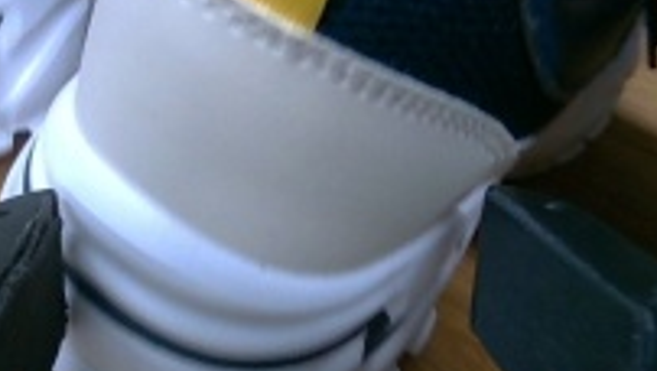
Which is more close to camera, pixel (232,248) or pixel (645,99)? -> pixel (232,248)
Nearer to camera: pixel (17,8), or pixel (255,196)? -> pixel (255,196)
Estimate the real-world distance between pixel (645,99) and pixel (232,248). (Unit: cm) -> 15.5 cm
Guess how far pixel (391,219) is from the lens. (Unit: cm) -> 10.5 cm
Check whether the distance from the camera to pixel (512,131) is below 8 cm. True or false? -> false
